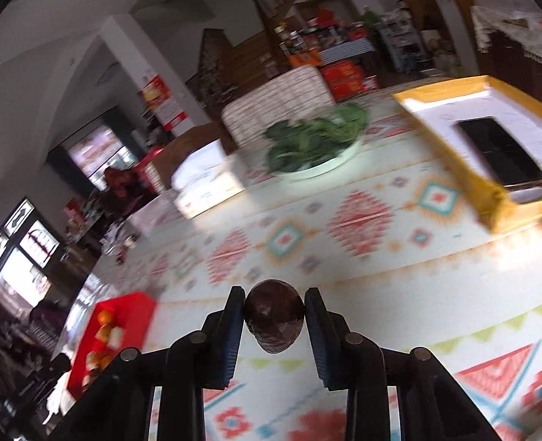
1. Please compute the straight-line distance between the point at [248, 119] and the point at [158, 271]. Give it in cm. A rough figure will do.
Best guess: 67 cm.
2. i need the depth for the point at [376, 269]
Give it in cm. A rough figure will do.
About 19 cm.
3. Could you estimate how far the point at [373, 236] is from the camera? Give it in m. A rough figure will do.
It's 0.21 m away.
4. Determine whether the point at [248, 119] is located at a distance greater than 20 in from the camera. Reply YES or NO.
YES
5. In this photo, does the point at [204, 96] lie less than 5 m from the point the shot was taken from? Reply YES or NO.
YES
